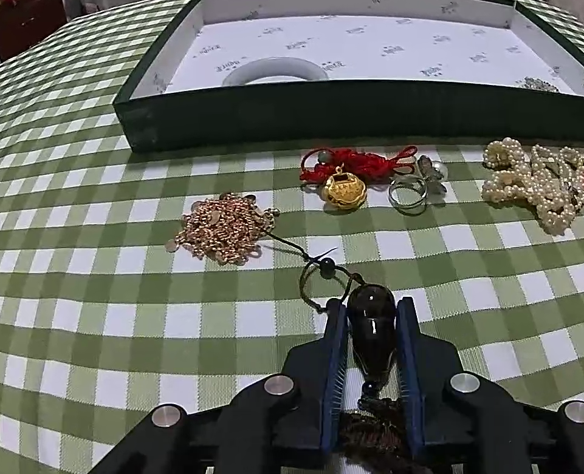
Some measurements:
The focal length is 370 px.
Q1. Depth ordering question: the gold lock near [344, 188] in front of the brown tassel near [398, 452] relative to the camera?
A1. no

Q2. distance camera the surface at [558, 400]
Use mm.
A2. 99 millimeters

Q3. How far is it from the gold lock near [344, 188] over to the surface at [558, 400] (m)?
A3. 0.124 meters

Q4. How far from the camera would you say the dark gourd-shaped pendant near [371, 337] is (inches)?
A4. 4.4 inches

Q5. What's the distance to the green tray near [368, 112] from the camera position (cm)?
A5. 17.9 centimeters

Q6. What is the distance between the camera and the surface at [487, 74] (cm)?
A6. 23.5 centimeters

